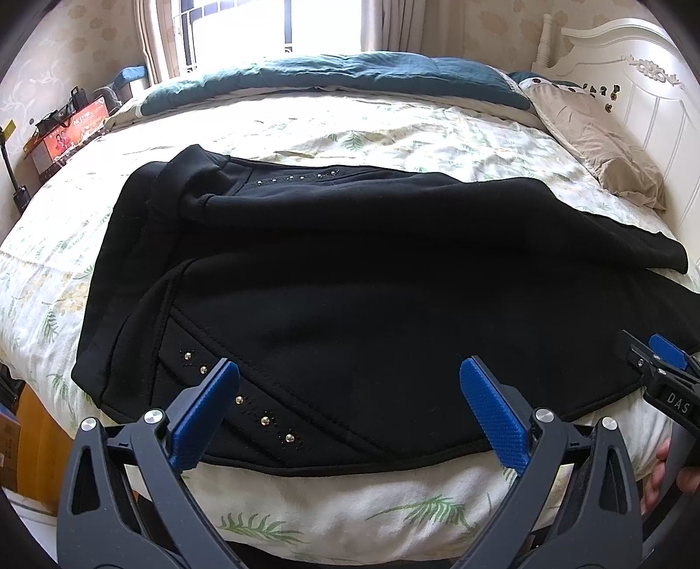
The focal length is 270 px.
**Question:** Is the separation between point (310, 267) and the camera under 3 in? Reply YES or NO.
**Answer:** NO

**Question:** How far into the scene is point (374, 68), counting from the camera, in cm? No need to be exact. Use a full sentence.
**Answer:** In camera coordinates, point (374, 68) has a depth of 60 cm.

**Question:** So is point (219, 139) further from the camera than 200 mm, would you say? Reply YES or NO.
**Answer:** YES

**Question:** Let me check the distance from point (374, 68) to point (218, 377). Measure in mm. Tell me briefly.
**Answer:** Straight-line distance, point (374, 68) to point (218, 377): 841 mm.

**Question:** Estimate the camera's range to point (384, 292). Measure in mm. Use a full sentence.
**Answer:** In this image, the depth of point (384, 292) is roughly 174 mm.

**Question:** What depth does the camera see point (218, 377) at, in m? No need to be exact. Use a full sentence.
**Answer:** Seen from the camera, point (218, 377) lies at a depth of 0.09 m.

